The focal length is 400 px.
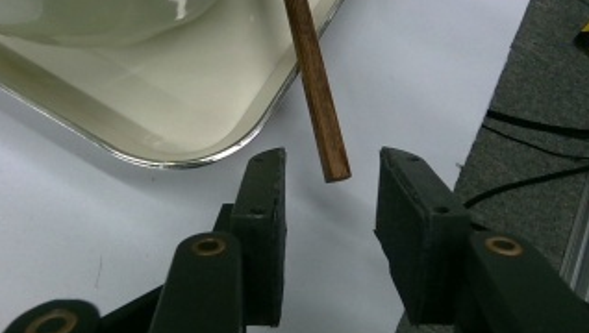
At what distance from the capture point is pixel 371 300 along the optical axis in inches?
4.89

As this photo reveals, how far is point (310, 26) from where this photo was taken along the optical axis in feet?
0.380

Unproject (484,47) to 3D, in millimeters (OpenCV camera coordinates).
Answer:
(74, -47, 154)

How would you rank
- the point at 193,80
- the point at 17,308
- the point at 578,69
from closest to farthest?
the point at 17,308
the point at 193,80
the point at 578,69

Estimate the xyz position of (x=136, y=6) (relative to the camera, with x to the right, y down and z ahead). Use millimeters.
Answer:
(-33, -33, 83)

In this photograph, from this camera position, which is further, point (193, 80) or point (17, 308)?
point (193, 80)

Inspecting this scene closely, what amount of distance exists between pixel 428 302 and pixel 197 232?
71 mm

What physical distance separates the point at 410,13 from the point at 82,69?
11.7 cm

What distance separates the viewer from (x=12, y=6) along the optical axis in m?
0.073

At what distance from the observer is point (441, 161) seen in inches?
5.51

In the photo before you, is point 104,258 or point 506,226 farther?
point 506,226

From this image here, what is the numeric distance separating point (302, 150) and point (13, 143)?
86 mm

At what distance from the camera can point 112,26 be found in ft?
0.293

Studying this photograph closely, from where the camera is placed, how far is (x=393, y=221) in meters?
0.087

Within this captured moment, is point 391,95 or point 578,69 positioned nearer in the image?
point 391,95

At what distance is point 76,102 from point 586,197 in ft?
3.419

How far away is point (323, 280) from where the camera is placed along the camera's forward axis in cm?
12.3

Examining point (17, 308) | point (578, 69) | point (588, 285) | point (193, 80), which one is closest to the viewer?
point (17, 308)

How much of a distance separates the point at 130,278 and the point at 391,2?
0.131 metres

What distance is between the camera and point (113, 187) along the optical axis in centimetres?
11.9

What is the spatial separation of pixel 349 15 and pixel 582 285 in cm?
94.5

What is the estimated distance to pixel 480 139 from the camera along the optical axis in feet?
2.854

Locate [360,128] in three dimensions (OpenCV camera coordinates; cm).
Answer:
(2.2, -1.3, 13.7)
